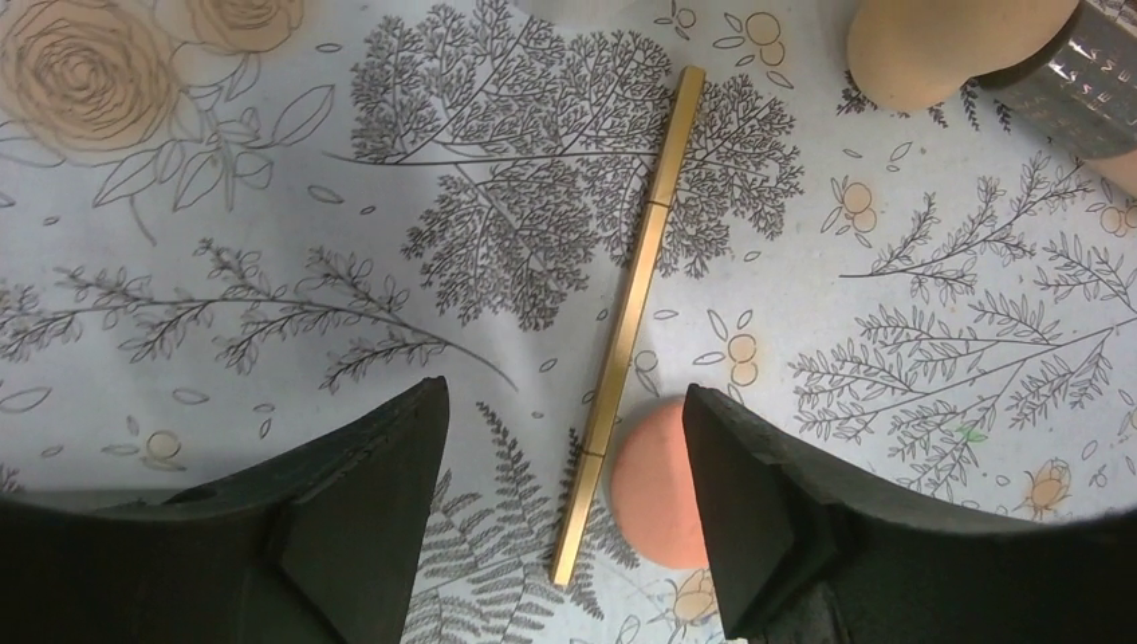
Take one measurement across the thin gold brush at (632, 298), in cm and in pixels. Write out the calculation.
Real size ≈ 15.4 cm
Edge pixels: (557, 585), (694, 68)
Size in pixels = √((694 - 557)² + (585 - 68)²) = 535 px
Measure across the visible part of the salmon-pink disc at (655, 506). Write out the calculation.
Real size ≈ 4.6 cm
Edge pixels: (642, 418), (664, 565)
Size in pixels = √((664 - 642)² + (565 - 418)²) = 149 px
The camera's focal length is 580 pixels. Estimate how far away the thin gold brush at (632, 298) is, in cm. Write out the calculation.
Distance from the camera = focal length · real size / size in pixels = 580 · 15.4 / 535 = 16.7 cm
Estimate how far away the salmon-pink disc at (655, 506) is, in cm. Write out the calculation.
Distance from the camera = focal length · real size / size in pixels = 580 · 4.6 / 149 = 17.9 cm
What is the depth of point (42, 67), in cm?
13.4
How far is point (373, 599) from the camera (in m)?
0.10
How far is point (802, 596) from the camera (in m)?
0.08
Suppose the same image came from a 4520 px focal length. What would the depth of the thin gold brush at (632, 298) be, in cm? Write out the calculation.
Distance from the camera = focal length · real size / size in pixels = 4520 · 15.4 / 535 = 130.1 cm
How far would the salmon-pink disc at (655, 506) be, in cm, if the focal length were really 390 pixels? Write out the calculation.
Distance from the camera = focal length · real size / size in pixels = 390 · 4.6 / 149 = 12.0 cm
